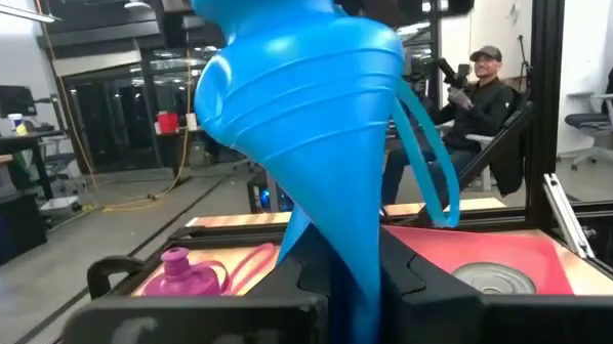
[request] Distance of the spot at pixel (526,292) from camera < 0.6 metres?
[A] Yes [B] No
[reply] A
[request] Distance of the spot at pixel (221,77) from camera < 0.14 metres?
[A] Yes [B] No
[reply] A
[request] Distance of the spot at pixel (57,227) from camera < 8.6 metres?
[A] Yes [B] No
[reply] A
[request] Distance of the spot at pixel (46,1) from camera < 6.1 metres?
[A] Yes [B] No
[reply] A
